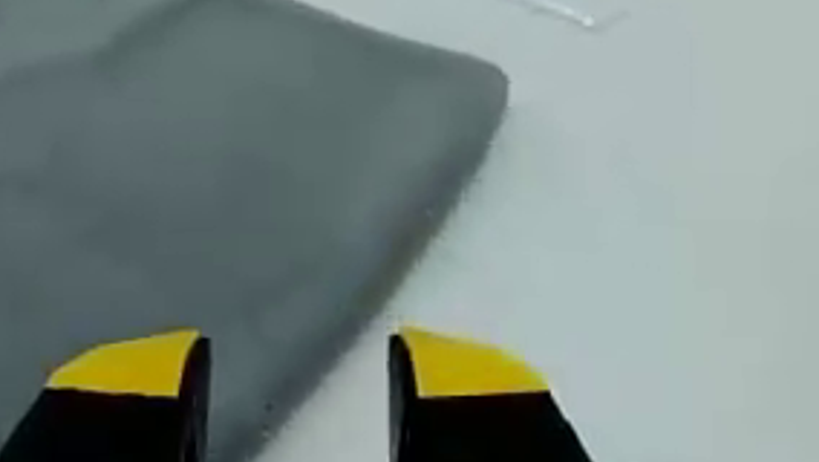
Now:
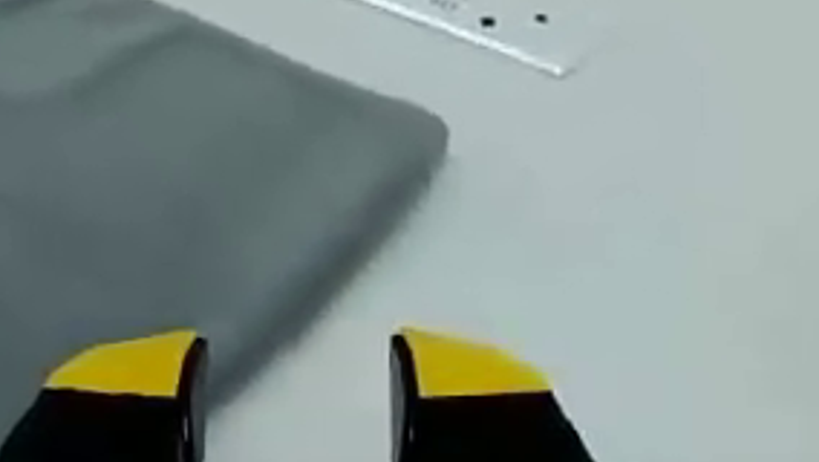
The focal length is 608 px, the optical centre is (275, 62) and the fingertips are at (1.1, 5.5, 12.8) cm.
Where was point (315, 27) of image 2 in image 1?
out of view
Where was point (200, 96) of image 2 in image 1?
[240, 58]
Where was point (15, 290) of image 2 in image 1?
[51, 279]
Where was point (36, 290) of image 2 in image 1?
[74, 277]
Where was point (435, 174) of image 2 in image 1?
[496, 132]
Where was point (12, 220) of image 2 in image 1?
[37, 202]
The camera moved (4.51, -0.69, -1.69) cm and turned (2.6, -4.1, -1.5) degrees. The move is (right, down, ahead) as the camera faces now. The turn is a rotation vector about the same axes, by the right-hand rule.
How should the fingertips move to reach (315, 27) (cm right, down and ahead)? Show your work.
Match in image 1: out of view, so can't triangulate
Depth ≈ 36.9 cm
Right of the camera = (x - centre x) · depth / focal length = (315 - 275) · 36.9 / 608 = 2.4 cm
Down from the camera = (y - centre y) · depth / focal length = (27 - 62) · 36.9 / 608 = -2.1 cm
Offset = (right, down, depth) - fingertips = (2.4, -2.1, 36.9) - (1.1, 5.5, 12.8) = (1.3, -7.6, 24.1) cm
Would the fingertips close on that exact spot? no
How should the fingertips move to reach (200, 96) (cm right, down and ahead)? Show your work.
Match in image 1: (240, 58)
Lens distortion: small
With the camera's turn undone = (240, 58) rotated by (-2.6, 4.1, 1.5) degrees = (283, 85)
Shift in x = 283 - 200 = 83 px
Pixels from centre = 283 - 275 = 8 px
Depth = (focal length · move right - pixels from centre · move ahead) / shift = (608 · 4.51 - 8 · (-1.69)) / 83 = (2742.08 - (-13.52)) / 83 = 2755.6 / 83 = 33.2 cm
Right of the camera = (x - centre x) · depth / focal length = (200 - 275) · 33.2 / 608 = -4.1 cm
Down from the camera = (y - centre y) · depth / focal length = (96 - 62) · 33.2 / 608 = 1.9 cm
Offset = (right, down, depth) - fingertips = (-4.1, 1.9, 33.2) - (1.1, 5.5, 12.8) = (-5.2, -3.6, 20.4) cm
Would the fingertips close on that exact spot? no
